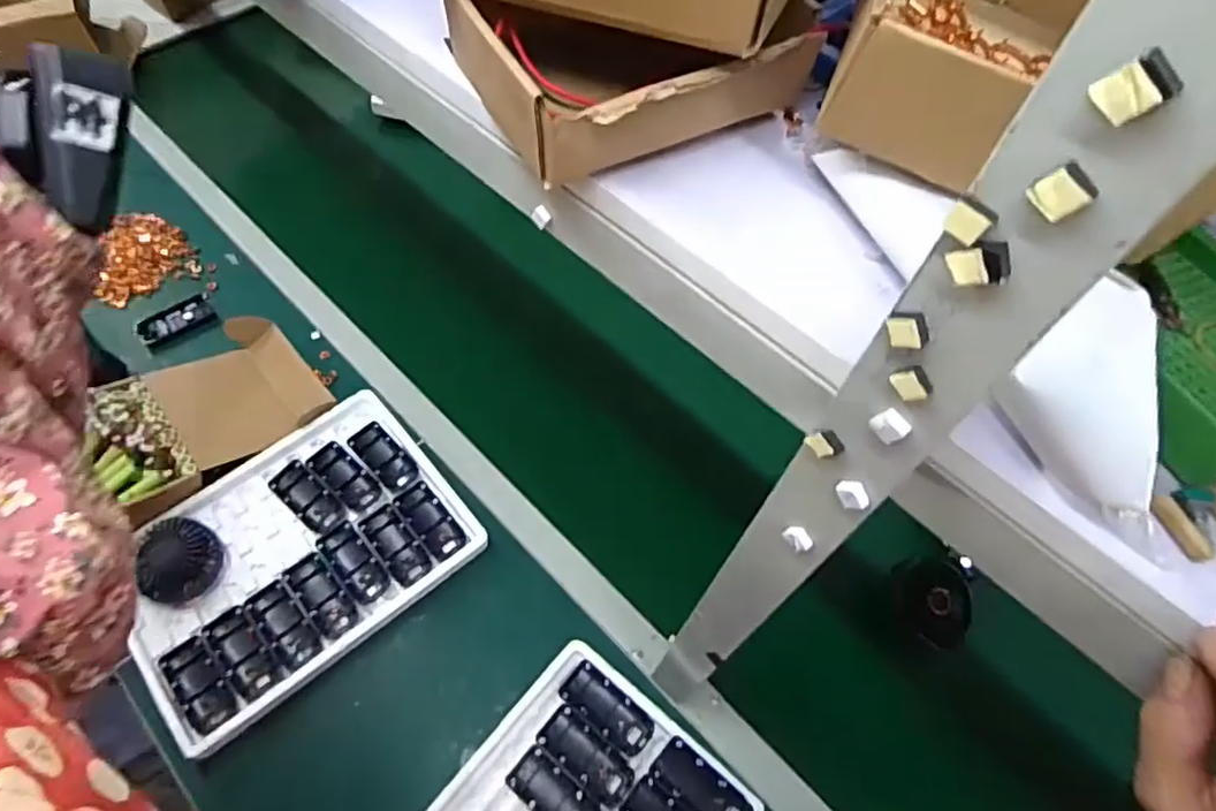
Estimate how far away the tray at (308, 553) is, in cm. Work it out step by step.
Edge pixels: (136, 667), (425, 453)
Actual span ≈ 38.3 cm
Span in pixels = √((425 - 136)² + (667 - 453)²) = 360 px
Focal length ≈ 690 px
Depth = focal length · actual span / span in pixels = 690 · 38.3 / 360 = 73.4 cm
